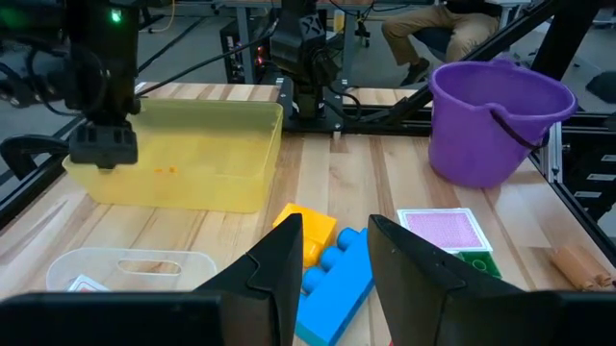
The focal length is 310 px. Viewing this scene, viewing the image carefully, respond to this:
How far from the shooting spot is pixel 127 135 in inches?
12.46

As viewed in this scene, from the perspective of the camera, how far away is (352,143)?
52.7 centimetres

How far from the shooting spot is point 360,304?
302 mm

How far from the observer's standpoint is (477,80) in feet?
1.470

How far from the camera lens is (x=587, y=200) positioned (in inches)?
23.13

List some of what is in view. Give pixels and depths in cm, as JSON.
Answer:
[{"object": "blue brick", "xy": [336, 287], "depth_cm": 29.0}, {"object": "table", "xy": [375, 178], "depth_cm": 46.0}]

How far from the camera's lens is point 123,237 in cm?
37.5

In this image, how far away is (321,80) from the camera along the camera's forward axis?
48.9 centimetres

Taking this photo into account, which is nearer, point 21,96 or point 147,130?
point 21,96

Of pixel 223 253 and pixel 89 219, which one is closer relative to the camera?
pixel 223 253

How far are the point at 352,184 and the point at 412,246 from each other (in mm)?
373

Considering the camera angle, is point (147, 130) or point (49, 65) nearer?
point (49, 65)

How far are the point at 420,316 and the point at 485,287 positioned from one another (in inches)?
0.64

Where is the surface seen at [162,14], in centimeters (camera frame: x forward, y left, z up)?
(421.8, 202.0, 220.7)

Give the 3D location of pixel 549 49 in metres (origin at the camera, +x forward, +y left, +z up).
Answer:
(0.438, -0.340, 0.180)

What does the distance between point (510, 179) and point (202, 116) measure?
1.625 feet

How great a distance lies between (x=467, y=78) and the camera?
0.443m

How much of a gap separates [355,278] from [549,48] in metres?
0.431
